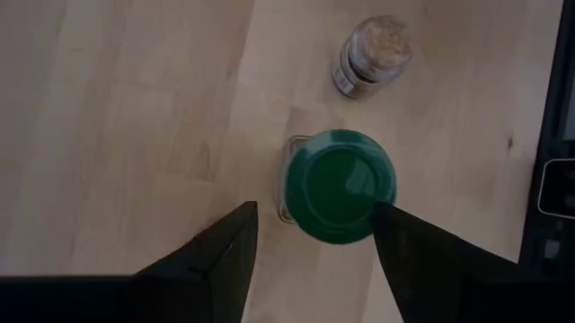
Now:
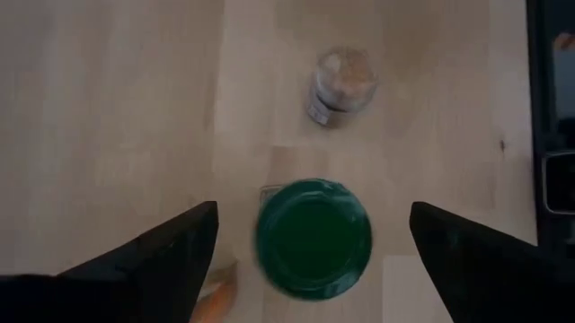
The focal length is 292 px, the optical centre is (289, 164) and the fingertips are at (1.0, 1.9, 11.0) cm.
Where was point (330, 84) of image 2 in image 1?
[366, 50]
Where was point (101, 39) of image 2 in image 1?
out of view
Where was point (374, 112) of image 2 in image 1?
[397, 89]
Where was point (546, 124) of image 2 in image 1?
[554, 131]
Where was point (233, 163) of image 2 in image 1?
[251, 116]
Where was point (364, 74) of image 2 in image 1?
[400, 46]
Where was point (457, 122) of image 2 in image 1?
[473, 114]
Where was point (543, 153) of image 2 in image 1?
[545, 157]
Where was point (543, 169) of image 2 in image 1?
[543, 171]
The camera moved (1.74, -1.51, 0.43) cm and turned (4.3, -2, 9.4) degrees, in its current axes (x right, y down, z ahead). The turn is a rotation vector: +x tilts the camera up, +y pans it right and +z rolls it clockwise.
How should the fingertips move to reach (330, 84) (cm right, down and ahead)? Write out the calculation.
Match in image 1: (366, 50)
Lens distortion: small
With the camera's turn undone = (366, 50) rotated by (-4.3, 2, -9.4) degrees = (357, 62)
Shift in x = 357 - 330 = 27 px
Pixels from centre = 357 - 289 = 68 px
Depth = (focal length * move right - pixels from centre * move ahead) / shift = (292 * 1.74 - 68 * 0.43) / 27 = (508.08 - 29.24) / 27 = 478.84 / 27 = 17.7 cm
Right of the camera = (x - centre x) * depth / focal length = (330 - 289) * 17.7 / 292 = 2.5 cm
Down from the camera = (y - centre y) * depth / focal length = (84 - 164) * 17.7 / 292 = -4.8 cm
Offset = (right, down, depth) - fingertips = (2.5, -4.8, 17.7) - (1.0, 1.9, 11.0) = (1.5, -6.7, 6.7) cm
Between the fingers? no
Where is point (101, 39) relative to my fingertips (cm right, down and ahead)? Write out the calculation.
Match in image 1: out of view, so can't triangulate
Depth by eye: about 22.9 cm
Right of the camera: about -15.0 cm
Down from the camera: about -10.0 cm
Offset = (right, down, depth) - fingertips = (-15.0, -10.0, 22.9) - (1.0, 1.9, 11.0) = (-16.0, -11.9, 11.9) cm
Between the fingers? no
